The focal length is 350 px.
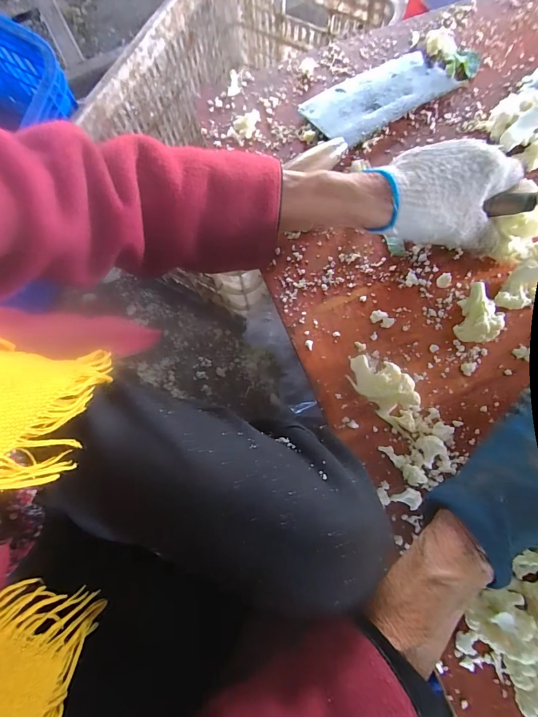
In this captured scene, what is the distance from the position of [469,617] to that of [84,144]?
0.435 m

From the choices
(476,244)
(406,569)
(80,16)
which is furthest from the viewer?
(80,16)

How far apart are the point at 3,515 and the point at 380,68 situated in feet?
1.860

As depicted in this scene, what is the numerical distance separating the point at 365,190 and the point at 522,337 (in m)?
0.206

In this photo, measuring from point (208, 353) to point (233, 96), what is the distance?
1.395 feet

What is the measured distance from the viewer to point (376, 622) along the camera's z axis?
0.217 meters

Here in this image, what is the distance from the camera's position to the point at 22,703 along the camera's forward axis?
0.164 metres

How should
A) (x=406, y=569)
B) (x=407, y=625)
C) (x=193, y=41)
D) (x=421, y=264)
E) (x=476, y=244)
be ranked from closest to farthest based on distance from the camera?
(x=407, y=625) → (x=406, y=569) → (x=476, y=244) → (x=421, y=264) → (x=193, y=41)

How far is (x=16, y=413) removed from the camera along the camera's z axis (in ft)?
0.462

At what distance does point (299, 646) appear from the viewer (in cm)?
22.7

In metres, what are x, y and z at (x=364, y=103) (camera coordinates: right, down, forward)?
(0.105, -0.282, 0.383)

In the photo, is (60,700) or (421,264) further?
(421,264)

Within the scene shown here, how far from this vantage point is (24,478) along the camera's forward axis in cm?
13.6

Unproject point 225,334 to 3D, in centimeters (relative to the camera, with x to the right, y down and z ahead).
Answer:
(-8.8, -4.8, 70.3)

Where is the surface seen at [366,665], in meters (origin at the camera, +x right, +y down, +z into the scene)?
(0.055, 0.175, 0.198)

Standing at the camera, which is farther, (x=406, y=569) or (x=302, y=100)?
(x=302, y=100)

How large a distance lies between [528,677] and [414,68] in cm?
58.0

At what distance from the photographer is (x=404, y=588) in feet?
0.730

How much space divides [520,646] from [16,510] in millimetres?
367

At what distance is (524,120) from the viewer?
1.151 ft

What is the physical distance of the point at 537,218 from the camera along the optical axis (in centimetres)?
31.5

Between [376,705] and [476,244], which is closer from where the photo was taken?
[376,705]

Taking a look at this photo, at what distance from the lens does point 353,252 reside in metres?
0.348
